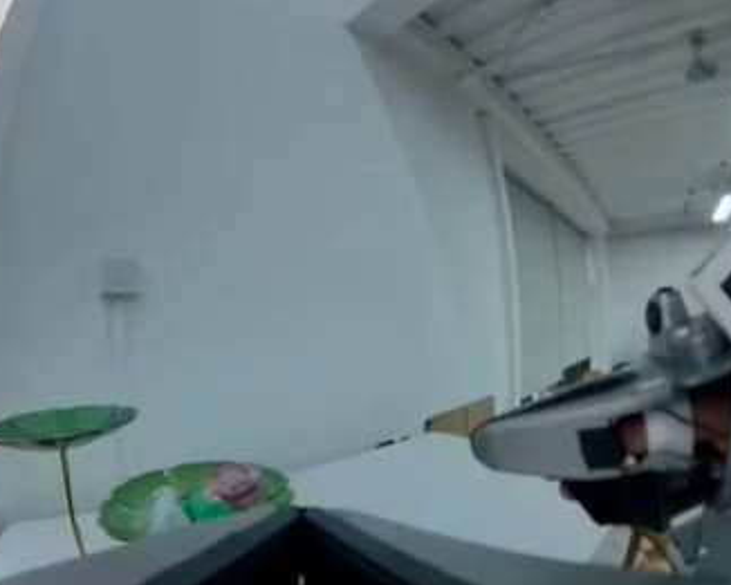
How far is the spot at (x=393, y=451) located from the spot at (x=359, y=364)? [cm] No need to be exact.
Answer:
31 cm
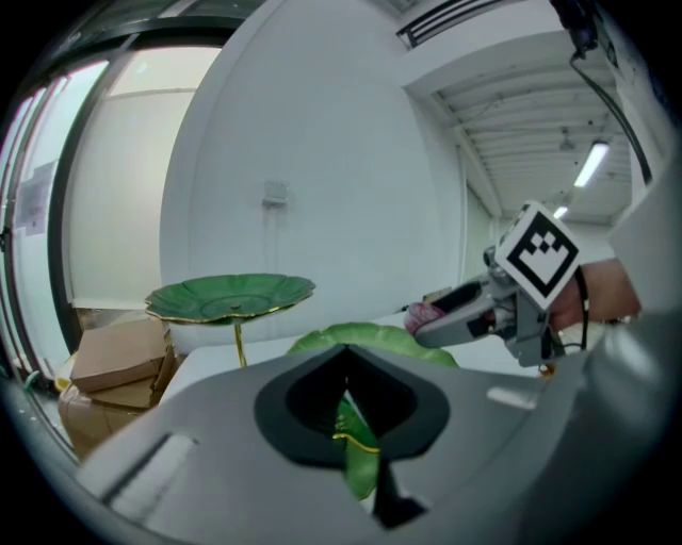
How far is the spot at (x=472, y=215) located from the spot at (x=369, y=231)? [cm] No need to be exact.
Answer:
287 cm
